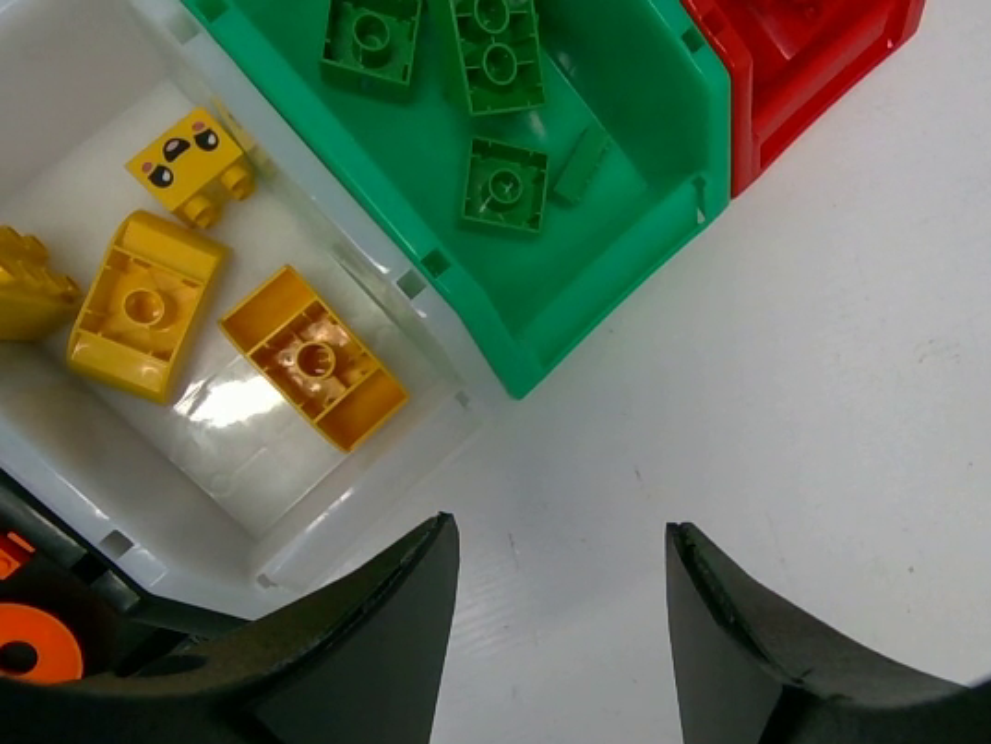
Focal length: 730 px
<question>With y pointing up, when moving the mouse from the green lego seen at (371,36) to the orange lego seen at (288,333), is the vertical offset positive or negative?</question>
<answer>Negative</answer>
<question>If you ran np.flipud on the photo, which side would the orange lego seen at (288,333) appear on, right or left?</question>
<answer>Left</answer>
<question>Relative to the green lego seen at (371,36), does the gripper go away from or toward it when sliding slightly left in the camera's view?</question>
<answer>Toward</answer>
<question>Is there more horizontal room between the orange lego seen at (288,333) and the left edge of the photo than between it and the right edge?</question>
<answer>No</answer>
